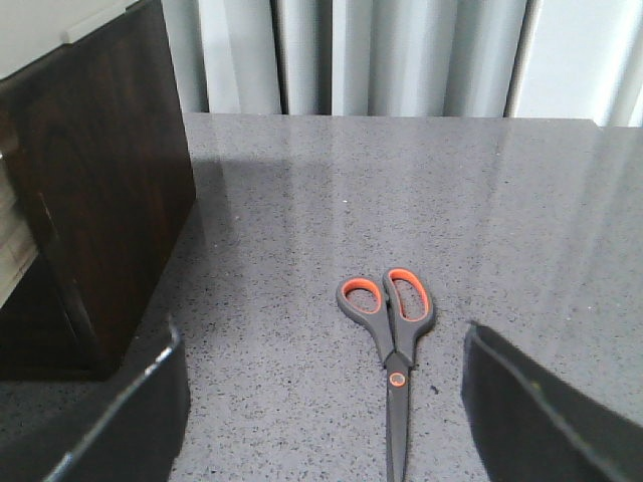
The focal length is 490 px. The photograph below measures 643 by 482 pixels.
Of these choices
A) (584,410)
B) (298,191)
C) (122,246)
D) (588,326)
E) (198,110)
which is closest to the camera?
(584,410)

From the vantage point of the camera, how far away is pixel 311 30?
2.216 feet

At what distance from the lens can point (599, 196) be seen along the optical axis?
54.0cm

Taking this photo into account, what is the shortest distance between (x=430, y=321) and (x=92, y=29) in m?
0.308

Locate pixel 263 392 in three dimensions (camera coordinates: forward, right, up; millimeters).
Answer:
(336, -42, -110)

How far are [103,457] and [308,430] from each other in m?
0.257

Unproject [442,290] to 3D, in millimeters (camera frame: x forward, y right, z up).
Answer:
(418, 99, -51)

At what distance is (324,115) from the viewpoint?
0.730m

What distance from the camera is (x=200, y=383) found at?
1.124ft

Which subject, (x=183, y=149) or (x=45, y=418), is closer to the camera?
(x=45, y=418)

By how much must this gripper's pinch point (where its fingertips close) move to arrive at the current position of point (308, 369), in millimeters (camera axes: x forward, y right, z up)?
(235, -12, -67)

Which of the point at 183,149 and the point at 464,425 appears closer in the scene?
the point at 464,425

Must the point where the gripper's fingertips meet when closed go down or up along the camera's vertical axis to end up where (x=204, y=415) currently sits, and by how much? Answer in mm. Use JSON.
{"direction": "down", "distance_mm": 89}

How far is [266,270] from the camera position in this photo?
442 mm

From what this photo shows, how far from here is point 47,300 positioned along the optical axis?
11.79 inches

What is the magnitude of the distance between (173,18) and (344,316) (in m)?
0.524

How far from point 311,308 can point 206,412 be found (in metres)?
0.116

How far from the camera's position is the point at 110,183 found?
1.087 feet

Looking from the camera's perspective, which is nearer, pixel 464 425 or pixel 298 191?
pixel 464 425

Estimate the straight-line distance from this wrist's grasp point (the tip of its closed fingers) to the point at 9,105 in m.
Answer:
0.207

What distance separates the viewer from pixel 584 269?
0.439 m

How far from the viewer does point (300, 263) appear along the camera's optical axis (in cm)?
45.0

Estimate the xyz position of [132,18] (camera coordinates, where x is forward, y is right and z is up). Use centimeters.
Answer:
(36.7, -14.3, 15.7)

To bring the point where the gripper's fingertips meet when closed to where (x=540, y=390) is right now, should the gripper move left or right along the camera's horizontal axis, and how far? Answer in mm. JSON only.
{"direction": "right", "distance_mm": 36}

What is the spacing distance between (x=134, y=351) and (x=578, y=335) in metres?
0.333

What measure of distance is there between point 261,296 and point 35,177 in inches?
8.05

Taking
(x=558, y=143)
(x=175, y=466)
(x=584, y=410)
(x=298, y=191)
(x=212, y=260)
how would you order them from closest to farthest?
(x=584, y=410) → (x=175, y=466) → (x=212, y=260) → (x=298, y=191) → (x=558, y=143)
